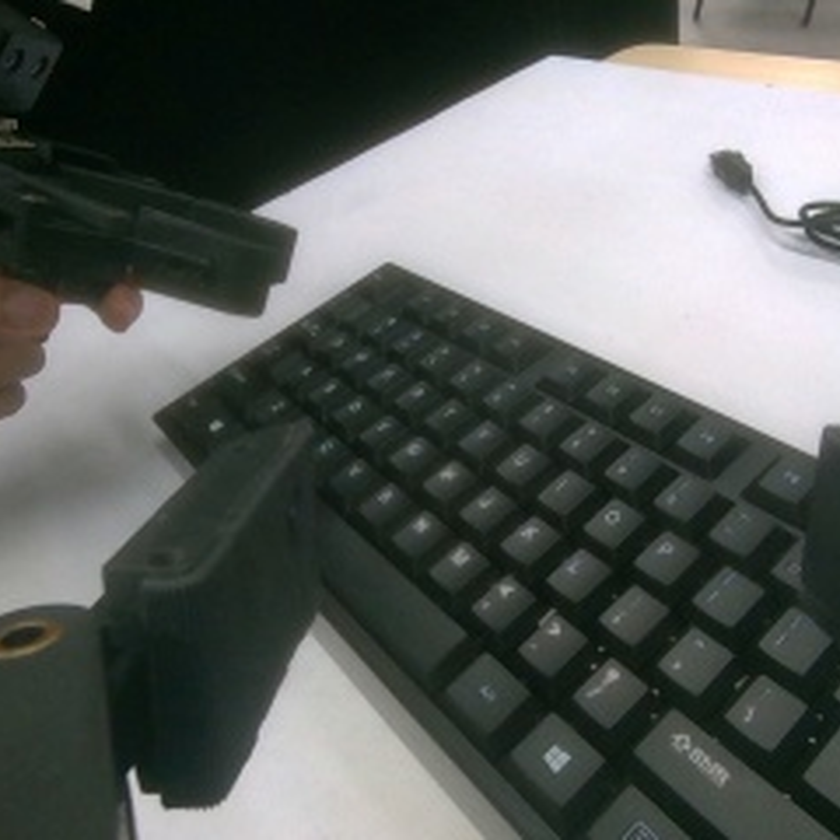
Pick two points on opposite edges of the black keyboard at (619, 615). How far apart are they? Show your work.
True size: about 12.5 cm
Endpoints: (455, 761), (803, 453)
Size in pixels = sqrt((803 - 455)^2 + (761 - 453)^2) = 465 px
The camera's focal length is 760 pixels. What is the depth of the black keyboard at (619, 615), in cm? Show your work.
Distance from the camera = focal length * true size / size in pixels = 760 * 12.5 / 465 = 20.4 cm
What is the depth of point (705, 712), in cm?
17.1
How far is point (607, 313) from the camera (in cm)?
32.5
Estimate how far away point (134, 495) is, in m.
0.301
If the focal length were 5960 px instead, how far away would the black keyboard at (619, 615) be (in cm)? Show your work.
Distance from the camera = focal length * true size / size in pixels = 5960 * 12.5 / 465 = 160.2 cm
